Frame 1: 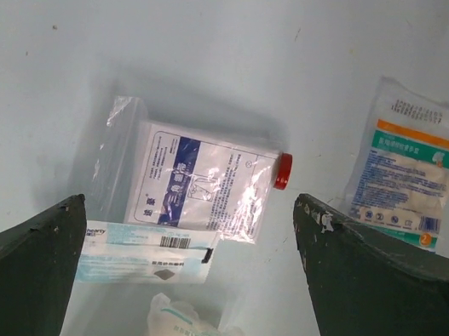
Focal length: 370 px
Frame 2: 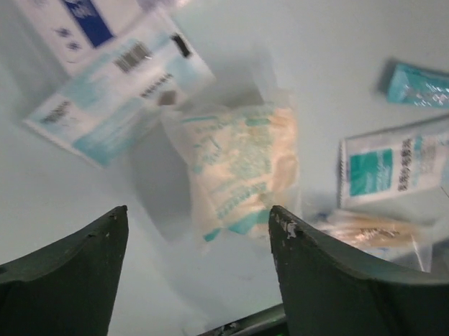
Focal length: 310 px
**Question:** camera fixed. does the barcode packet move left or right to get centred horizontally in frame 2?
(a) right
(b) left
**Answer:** (a)

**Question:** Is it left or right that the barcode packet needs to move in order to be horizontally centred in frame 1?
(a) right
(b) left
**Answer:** (b)

